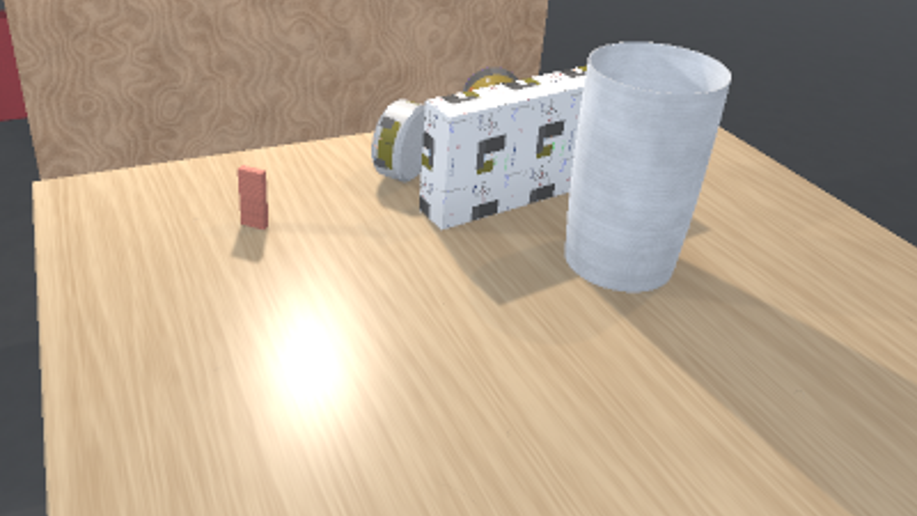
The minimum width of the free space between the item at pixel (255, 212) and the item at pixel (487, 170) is 0.155 m.
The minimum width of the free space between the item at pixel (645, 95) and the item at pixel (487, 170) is 0.063 m.
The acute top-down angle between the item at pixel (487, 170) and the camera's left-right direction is 34°.
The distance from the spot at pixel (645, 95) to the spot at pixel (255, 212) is 0.377 m.
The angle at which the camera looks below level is 35°.
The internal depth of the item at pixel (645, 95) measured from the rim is 0.192 m.
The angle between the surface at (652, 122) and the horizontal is 90°.
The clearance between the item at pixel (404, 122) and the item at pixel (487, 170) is 0.037 m.
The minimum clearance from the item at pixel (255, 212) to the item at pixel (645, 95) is 0.284 m.
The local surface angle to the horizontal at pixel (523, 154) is 90°.
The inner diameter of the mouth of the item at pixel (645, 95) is 0.112 m.
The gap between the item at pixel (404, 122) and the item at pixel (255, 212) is 0.129 m.
